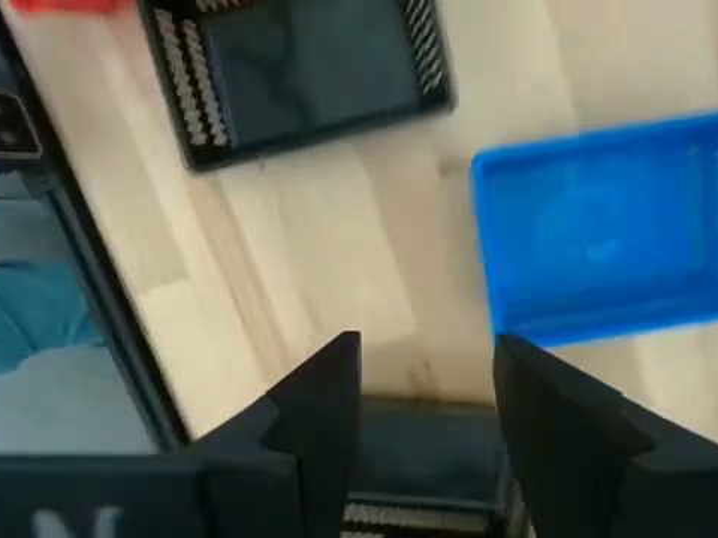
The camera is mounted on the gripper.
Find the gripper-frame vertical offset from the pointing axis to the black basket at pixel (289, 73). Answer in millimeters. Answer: You'd move 65 millimeters up.
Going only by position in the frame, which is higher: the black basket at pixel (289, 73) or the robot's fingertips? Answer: The black basket at pixel (289, 73) is higher in the frame.
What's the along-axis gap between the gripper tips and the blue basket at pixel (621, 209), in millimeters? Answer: It's 218 millimeters.
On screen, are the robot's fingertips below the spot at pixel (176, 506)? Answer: No.
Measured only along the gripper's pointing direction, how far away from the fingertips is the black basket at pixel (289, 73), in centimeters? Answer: I'd say 24 centimeters.
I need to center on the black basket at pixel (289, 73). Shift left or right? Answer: Left, I think.
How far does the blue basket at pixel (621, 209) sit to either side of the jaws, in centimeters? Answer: My estimate is 14 centimeters right.
